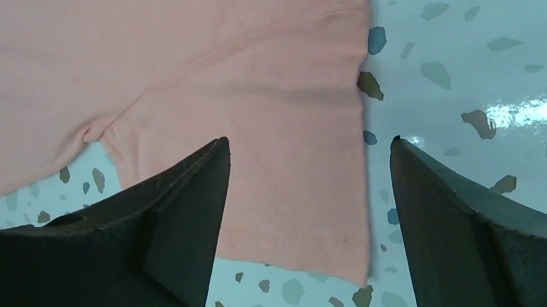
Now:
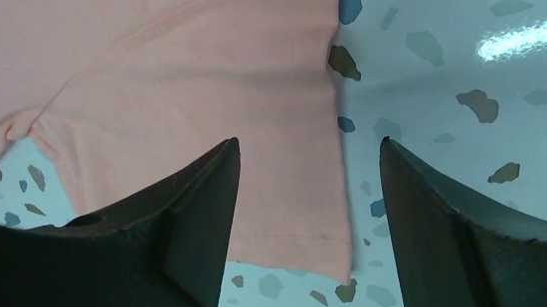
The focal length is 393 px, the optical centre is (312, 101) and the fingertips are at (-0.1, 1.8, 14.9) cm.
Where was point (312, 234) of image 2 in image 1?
[335, 238]
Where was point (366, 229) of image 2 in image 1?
[383, 234]
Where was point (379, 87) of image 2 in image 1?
[398, 107]
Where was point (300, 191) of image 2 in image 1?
[327, 196]
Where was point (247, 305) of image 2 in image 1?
out of view
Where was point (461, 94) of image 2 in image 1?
[466, 114]
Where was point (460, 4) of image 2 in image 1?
[464, 40]
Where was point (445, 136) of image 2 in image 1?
[452, 150]
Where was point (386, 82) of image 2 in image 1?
[404, 103]
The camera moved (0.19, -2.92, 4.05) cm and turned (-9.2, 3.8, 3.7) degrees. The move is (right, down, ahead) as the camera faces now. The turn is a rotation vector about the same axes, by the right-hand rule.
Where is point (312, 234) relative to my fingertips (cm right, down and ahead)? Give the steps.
In image 1: (335, 238)
Lens distortion: small
With the camera's turn undone = (335, 238) rotated by (9.2, -3.8, -3.7) degrees = (315, 169)
Parallax in y = 169 − 234 = -65 px
Pixels from centre = 169 − 101 = 68 px
Depth = (focal length × move down − pixels from centre × move ahead) / parallax = (393 × (-2.92) − 68 × 4.05) / (-65) = (-1147.56 − 275.4) / (-65) = -1422.96 / (-65) = 21.9 cm
Right of the camera = (x − centre x) × depth / focal length = (312 − 312) × 21.9 / 393 = 0.0 cm
Down from the camera = (y − centre y) × depth / focal length = (234 − 101) × 21.9 / 393 = 7.4 cm
From the fingertips = (right, down, depth) − fingertips = (0.0, 7.4, 21.9) − (-0.1, 1.8, 14.9) = (0.1, 5.6, 7.0) cm
If I closed now, would that point be between the fingertips? no
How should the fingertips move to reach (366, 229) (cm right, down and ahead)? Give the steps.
In image 1: (383, 234)
Lens distortion: small
With the camera's turn undone = (383, 234) rotated by (9.2, -3.8, -3.7) degrees = (360, 162)
Parallax in y = 162 − 229 = -67 px
Pixels from centre = 162 − 101 = 61 px
Depth = (focal length × move down − pixels from centre × move ahead) / parallax = (393 × (-2.92) − 61 × 4.05) / (-67) = (-1147.56 − 247.05) / (-67) = -1394.61 / (-67) = 20.8 cm
Right of the camera = (x − centre x) × depth / focal length = (366 − 312) × 20.8 / 393 = 2.9 cm
Down from the camera = (y − centre y) × depth / focal length = (229 − 101) × 20.8 / 393 = 6.8 cm
From the fingertips = (right, down, depth) − fingertips = (2.9, 6.8, 20.8) − (-0.1, 1.8, 14.9) = (3.0, 5.0, 5.9) cm
If I closed now, would that point be between the fingertips? no
